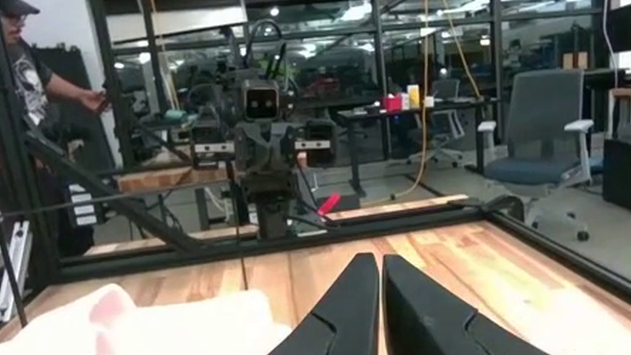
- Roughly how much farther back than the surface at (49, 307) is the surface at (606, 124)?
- About 10.6 feet.
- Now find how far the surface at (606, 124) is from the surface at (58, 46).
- About 13.9 feet.
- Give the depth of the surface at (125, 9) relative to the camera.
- About 16.6 feet.
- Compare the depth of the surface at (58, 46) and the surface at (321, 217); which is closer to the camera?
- The surface at (321, 217).
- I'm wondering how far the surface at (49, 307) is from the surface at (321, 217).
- About 1.4 feet.
